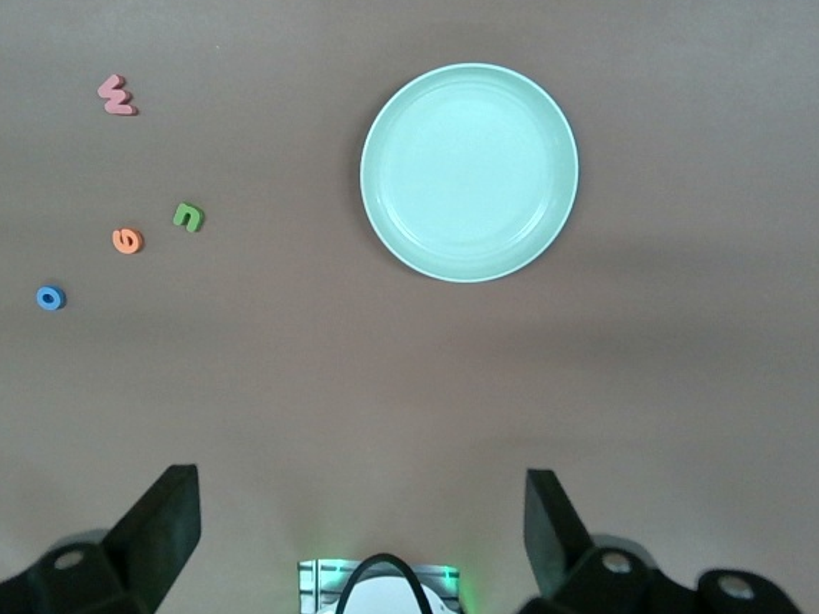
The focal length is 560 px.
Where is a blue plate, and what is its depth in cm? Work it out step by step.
Location: (468, 155)
Endpoints: (469, 63), (469, 281)
Size in pixels = 281 − 63 = 218 px
Actual size ≈ 19.9 cm
Distance from the camera = focal length × actual size ÷ size in pixels = 560 × 19.9 ÷ 218 = 51.1 cm
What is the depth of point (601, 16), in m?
0.488
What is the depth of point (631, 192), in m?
0.534
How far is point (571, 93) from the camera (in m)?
0.508
